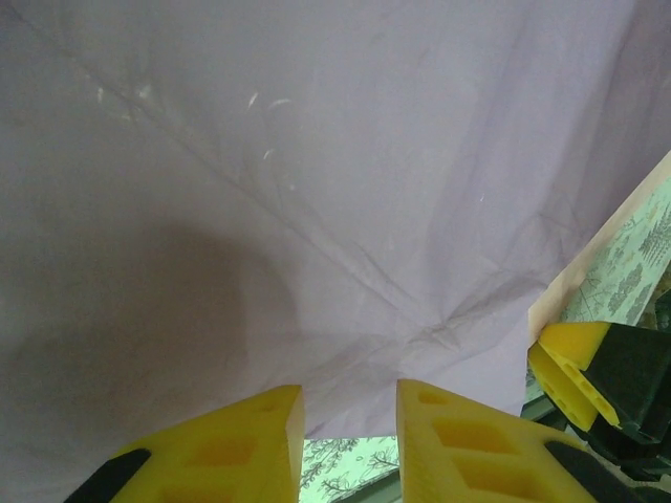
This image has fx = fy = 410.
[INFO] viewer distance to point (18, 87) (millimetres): 74
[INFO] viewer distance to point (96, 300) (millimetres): 97
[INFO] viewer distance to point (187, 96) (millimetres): 92
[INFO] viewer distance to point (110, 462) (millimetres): 62
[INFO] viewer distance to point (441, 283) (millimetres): 188
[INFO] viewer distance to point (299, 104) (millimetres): 110
